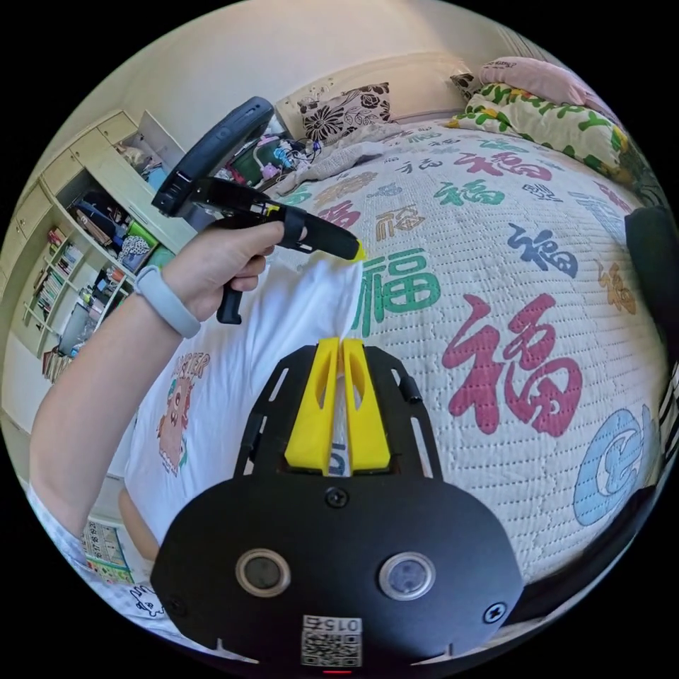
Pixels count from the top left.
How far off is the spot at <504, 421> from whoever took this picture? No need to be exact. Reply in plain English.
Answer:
About 10 cm from the camera.
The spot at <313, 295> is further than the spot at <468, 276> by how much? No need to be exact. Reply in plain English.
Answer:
7 cm.
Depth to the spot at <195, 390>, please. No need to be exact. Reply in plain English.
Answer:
The camera is 27 cm from the spot at <195, 390>.
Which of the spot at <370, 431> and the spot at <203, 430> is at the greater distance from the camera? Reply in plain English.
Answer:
The spot at <203, 430>, by depth.
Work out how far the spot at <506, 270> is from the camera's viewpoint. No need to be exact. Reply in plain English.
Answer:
14 cm.
